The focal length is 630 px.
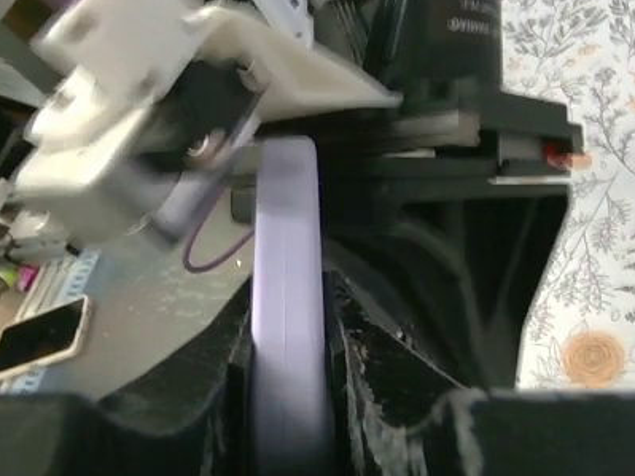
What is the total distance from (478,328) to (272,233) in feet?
0.31

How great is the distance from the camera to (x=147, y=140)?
10.9cm

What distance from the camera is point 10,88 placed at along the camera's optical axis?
7.523 ft

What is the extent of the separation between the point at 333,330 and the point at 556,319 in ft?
1.31

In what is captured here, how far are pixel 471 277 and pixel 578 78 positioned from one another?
460mm

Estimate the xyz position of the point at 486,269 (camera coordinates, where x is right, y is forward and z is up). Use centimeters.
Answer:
(5.1, 18.9, -0.9)

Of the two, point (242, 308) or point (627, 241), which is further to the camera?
point (627, 241)

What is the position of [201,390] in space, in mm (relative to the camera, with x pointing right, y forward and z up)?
(-14, 78, -19)

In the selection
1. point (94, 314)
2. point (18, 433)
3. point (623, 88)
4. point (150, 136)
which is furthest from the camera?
point (94, 314)

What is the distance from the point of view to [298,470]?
90 millimetres

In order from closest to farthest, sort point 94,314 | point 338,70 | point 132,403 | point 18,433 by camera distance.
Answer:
point 18,433 → point 132,403 → point 338,70 → point 94,314

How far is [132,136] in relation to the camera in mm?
107

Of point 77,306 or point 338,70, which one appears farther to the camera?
point 77,306

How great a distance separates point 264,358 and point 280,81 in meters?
0.06

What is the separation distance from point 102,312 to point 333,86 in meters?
0.68

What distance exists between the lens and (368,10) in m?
0.17

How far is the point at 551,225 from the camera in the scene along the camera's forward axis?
0.20 m

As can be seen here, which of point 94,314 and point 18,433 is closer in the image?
point 18,433

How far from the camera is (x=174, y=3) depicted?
4.14 inches

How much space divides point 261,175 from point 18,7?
3014 millimetres

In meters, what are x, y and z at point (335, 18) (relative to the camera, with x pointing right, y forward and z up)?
(0.005, 0.177, 0.063)

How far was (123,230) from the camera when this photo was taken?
0.12m

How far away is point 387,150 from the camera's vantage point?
0.15 meters
